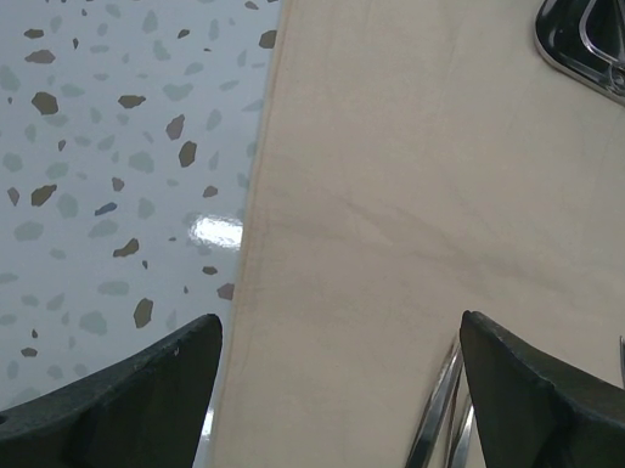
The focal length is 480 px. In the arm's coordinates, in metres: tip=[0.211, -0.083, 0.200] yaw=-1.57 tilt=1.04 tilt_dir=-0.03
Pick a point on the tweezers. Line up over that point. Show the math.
Tweezers: at (445, 392)
Where the gripper would land: (336, 331)
Error right in the image: about 0.076 m
Error up in the image: about -0.040 m
Image right, in the arm's axes = (cos(yaw), sin(yaw)) = (cos(-1.57), sin(-1.57)) = (0.001, -1.000)
Image up, in the arm's axes = (-sin(yaw), cos(yaw)) = (1.000, 0.001)
Move = error right * image right + error up * image up = 0.076 * (0.001, -1.000) + (-0.040) * (1.000, 0.001) = (-0.040, -0.076) m
Goal = tip + move = (0.211, -0.083) + (-0.040, -0.076) = (0.171, -0.159) m
Length of the move = sqrt((-0.040)^2 + (-0.076)^2) = 0.086 m
Lined up before moving (within 0.02 m)? 0.086 >= 0.02, so no
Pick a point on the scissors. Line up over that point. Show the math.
Scissors: at (623, 69)
Where the gripper would land: (336, 331)
Error right in the image: about 0.230 m
Error up in the image: about 0.212 m
Image right, in the arm's axes = (cos(yaw), sin(yaw)) = (cos(-1.57), sin(-1.57)) = (0.001, -1.000)
Image up, in the arm's axes = (-sin(yaw), cos(yaw)) = (1.000, 0.001)
Move = error right * image right + error up * image up = 0.230 * (0.001, -1.000) + 0.212 * (1.000, 0.001) = (0.212, -0.230) m
Goal = tip + move = (0.211, -0.083) + (0.212, -0.230) = (0.423, -0.313) m
Length of the move = sqrt(0.212^2 + (-0.230)^2) = 0.313 m
Lined up before moving (within 0.02 m)? 0.313 >= 0.02, so no
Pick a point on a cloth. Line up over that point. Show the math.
Cloth: at (439, 176)
Where the gripper would land: (336, 331)
Error right in the image: about 0.075 m
Error up in the image: about 0.116 m
Image right, in the arm's axes = (cos(yaw), sin(yaw)) = (cos(-1.57), sin(-1.57)) = (0.001, -1.000)
Image up, in the arm's axes = (-sin(yaw), cos(yaw)) = (1.000, 0.001)
Move = error right * image right + error up * image up = 0.075 * (0.001, -1.000) + 0.116 * (1.000, 0.001) = (0.116, -0.075) m
Goal = tip + move = (0.211, -0.083) + (0.116, -0.075) = (0.327, -0.158) m
Length of the move = sqrt(0.116^2 + (-0.075)^2) = 0.138 m
Lined up before moving (within 0.02 m)? 0.138 >= 0.02, so no
